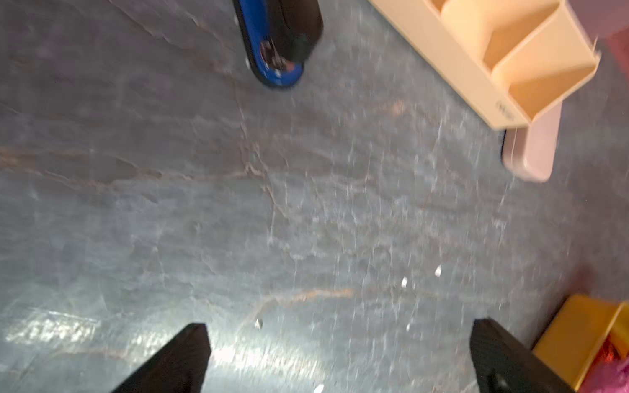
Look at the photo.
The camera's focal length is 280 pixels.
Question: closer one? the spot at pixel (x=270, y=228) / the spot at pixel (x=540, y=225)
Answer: Looks like the spot at pixel (x=270, y=228).

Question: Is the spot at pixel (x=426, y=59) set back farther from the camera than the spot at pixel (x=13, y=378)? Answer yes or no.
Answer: yes

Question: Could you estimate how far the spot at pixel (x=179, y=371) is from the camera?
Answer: It's roughly 8.7cm from the lens.

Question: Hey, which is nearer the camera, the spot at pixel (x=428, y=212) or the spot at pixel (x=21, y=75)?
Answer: Pretty sure it's the spot at pixel (x=21, y=75).

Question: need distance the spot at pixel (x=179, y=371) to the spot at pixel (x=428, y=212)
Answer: That's roughly 25.7cm.

